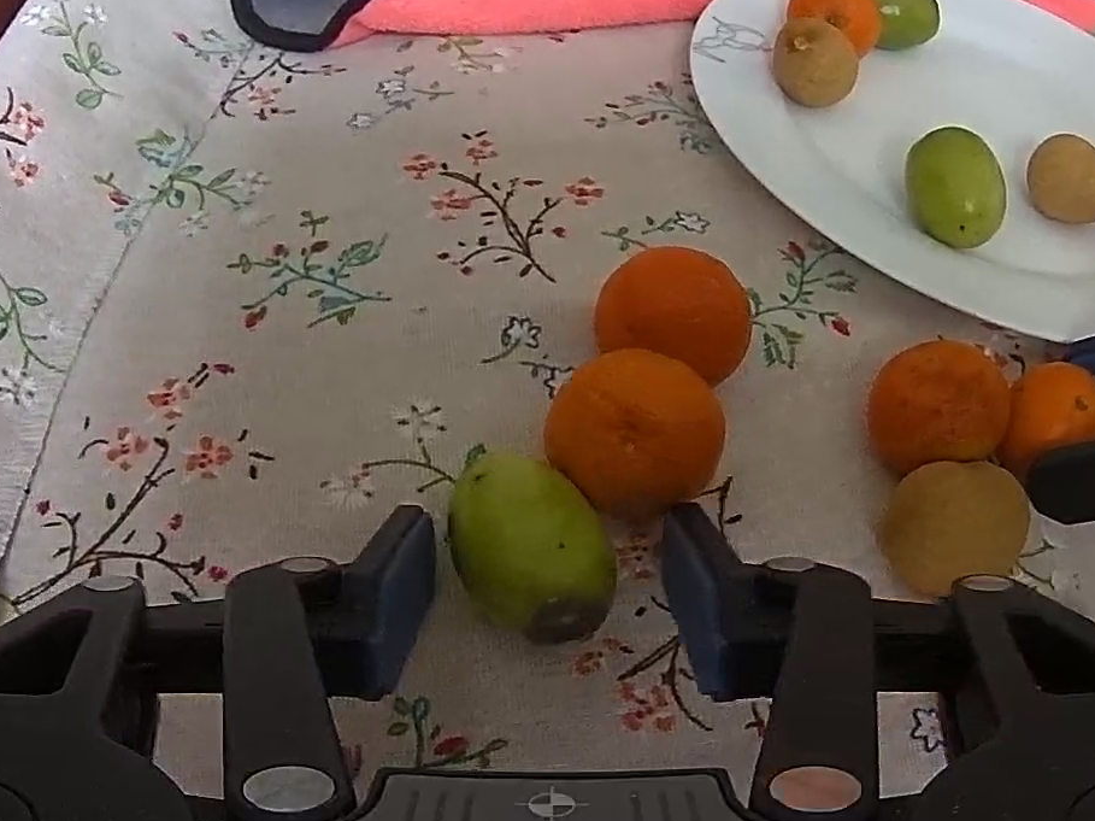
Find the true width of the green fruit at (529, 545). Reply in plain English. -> About 26 millimetres, judging by the image.
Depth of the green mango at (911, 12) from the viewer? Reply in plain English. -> The camera is 291 millimetres from the green mango at (911, 12).
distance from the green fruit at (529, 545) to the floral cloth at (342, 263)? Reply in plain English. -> Around 102 millimetres.
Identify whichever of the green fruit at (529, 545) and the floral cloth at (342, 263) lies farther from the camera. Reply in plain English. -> The floral cloth is more distant.
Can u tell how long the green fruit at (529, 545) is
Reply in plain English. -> Around 37 millimetres, longest side.
